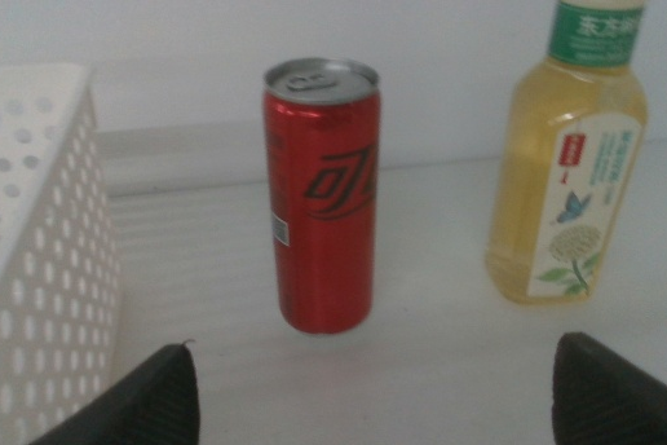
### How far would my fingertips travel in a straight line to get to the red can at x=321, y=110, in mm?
155 mm.

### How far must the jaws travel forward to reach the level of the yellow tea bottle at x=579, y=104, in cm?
18.3 cm.

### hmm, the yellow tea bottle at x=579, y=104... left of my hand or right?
Right.

